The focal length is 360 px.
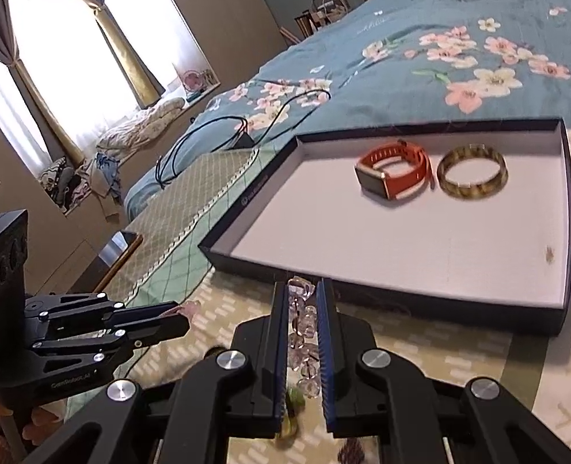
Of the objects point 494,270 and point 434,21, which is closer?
point 494,270

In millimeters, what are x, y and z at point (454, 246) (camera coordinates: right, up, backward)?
(118, -12, -229)

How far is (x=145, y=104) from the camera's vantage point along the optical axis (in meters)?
2.372

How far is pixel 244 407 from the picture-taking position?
0.069 metres

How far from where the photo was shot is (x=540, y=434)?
4.6 cm

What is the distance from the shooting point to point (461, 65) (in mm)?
527

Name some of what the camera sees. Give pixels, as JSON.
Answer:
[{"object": "clear crystal bead bracelet", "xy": [302, 334]}]

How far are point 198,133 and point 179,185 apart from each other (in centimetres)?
53.3

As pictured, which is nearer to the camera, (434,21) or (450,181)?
(450,181)

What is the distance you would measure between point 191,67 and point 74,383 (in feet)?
8.991

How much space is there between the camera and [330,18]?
218.2 centimetres

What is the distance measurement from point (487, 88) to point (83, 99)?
2506 millimetres

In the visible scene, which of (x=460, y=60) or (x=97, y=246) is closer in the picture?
(x=460, y=60)

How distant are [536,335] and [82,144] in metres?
2.630

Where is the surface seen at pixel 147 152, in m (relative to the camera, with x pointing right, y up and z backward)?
(-0.895, 0.502, -2.125)

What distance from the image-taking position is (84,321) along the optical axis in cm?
23.2

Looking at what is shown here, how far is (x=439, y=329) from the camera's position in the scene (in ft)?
0.635

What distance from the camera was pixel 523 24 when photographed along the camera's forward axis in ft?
2.047
